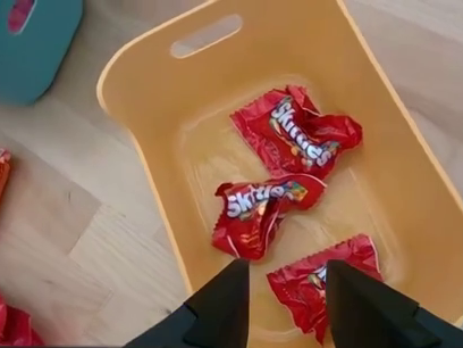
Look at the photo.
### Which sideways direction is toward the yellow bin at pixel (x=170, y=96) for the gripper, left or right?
Left

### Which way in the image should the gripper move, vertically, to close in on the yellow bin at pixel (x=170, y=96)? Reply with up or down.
Up

